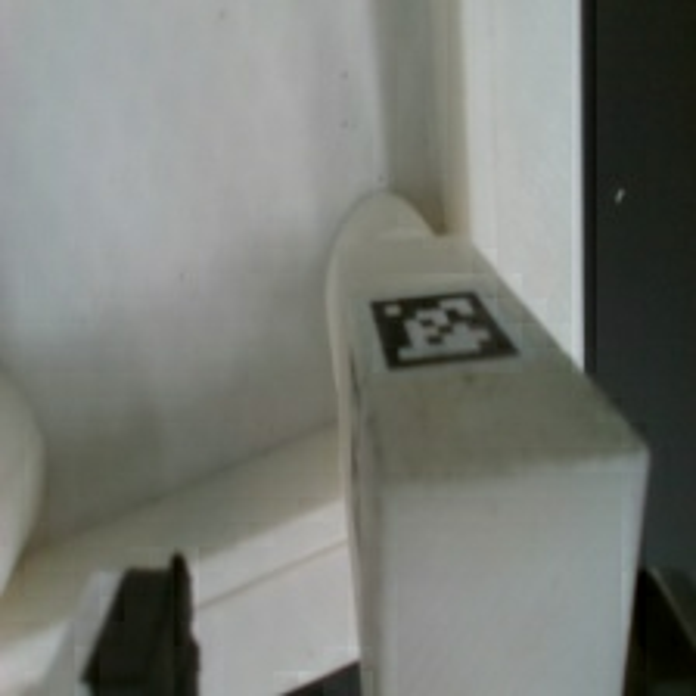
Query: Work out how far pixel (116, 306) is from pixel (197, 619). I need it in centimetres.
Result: It's about 5.1cm.
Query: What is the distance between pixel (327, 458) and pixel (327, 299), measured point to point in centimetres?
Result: Best guess: 2.5cm.
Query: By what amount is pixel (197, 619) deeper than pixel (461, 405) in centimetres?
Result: Pixel (197, 619) is farther by 5.5cm.
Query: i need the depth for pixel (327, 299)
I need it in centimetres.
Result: It's 13.7cm away.
